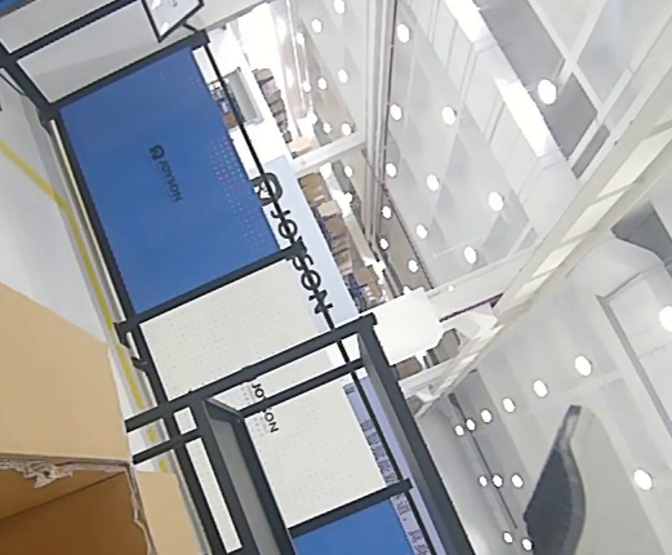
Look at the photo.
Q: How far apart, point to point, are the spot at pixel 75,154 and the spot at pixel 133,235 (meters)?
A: 0.67
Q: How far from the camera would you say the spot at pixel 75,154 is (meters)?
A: 3.78
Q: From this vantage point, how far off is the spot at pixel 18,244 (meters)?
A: 2.61
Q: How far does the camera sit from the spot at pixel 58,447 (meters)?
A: 0.41
